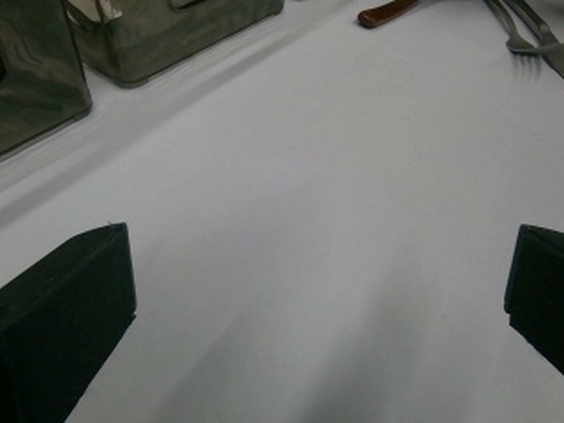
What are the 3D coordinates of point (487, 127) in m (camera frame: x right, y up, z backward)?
(0.121, 0.049, -0.223)

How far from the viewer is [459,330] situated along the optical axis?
0.460 feet

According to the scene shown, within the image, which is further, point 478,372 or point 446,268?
point 446,268

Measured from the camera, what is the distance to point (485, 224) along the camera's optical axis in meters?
0.175

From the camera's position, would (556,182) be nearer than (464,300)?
No

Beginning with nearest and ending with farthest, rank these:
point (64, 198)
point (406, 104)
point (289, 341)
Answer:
point (289, 341)
point (64, 198)
point (406, 104)

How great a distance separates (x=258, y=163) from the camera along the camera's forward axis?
0.599 feet

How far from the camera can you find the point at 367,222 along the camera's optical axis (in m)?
0.167

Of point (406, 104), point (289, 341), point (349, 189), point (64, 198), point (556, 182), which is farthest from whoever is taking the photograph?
point (406, 104)

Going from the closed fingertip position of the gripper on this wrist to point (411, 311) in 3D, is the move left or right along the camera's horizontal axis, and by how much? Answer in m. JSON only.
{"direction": "right", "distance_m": 0.038}

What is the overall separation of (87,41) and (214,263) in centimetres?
14.0

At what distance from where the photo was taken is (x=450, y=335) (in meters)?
0.139

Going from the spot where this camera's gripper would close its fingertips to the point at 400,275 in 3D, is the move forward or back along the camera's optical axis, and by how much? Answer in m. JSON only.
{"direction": "forward", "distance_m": 0.039}

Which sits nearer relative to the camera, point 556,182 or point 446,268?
point 446,268

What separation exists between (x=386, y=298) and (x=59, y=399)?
0.113 metres

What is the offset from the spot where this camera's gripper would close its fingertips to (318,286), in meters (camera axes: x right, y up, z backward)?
(0.003, -0.021, -0.032)

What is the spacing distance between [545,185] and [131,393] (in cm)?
21.2

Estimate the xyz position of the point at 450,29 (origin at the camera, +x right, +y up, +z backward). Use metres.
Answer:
(0.135, 0.146, -0.303)

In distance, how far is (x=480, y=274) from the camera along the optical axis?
0.516 ft

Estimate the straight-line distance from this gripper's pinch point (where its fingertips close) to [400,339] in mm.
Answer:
54

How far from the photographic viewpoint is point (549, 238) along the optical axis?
7.4 centimetres

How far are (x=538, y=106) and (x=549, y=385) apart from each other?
0.613 ft

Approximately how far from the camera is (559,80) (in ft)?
0.886

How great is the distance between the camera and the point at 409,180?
187 millimetres

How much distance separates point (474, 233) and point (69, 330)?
163 millimetres

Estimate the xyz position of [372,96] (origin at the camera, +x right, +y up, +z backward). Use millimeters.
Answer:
(55, 70, -230)

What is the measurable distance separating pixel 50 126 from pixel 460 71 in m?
0.252
